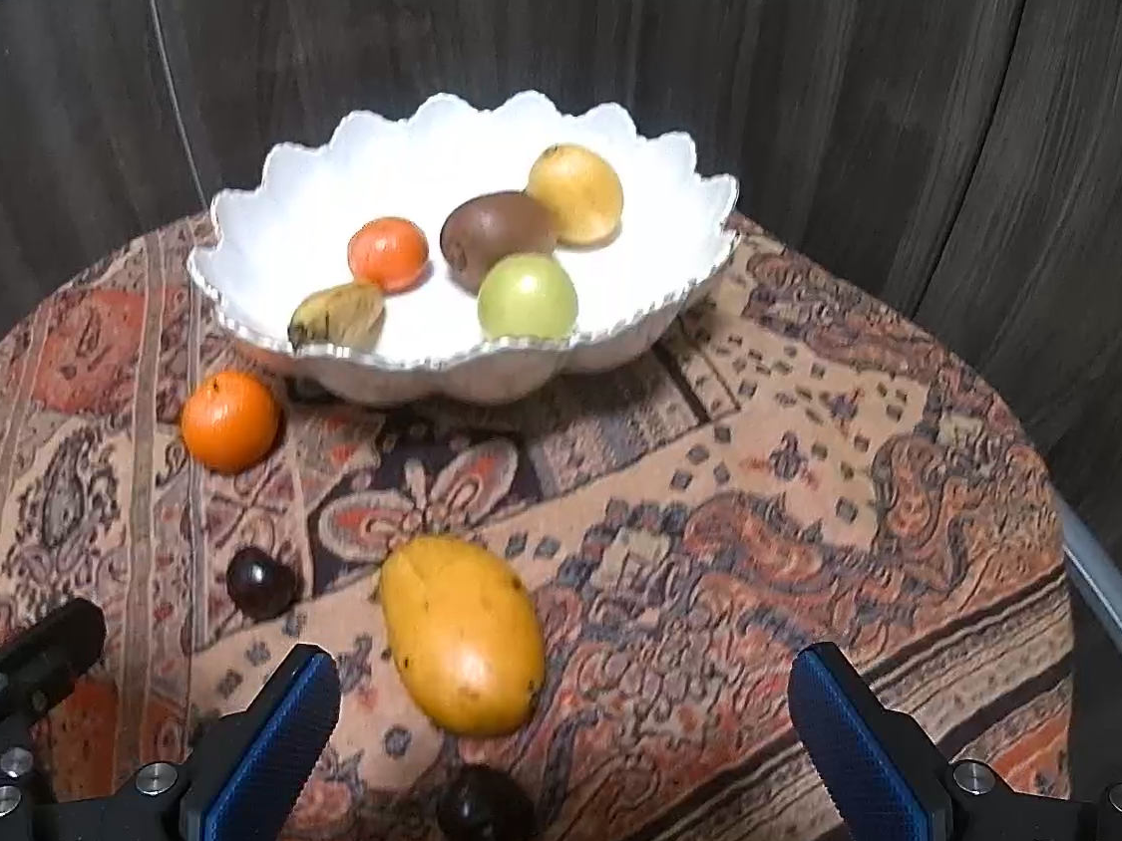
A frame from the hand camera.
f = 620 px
### When carrying the small dark round fruit near column 484, row 813 past obstacles, does the arm need less clearance than with the yellow mango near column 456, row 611?
Yes.

### Looking at this photo directly, which side of the picture is the white scalloped bowl near column 284, row 233 on, right or left?
Left.

### Treating the picture as a map oriented with south at the top, which is further south: the small dark round fruit near column 484, row 813 or the yellow mango?
The yellow mango.

### When sorting by increasing size, is it an error if the small dark round fruit near column 484, row 813 comes earlier than the yellow mango?
No.

### Where should a robot be, left or right of the white scalloped bowl near column 284, row 233, to pull it away from the side edge of the picture it's nearest?
Right.

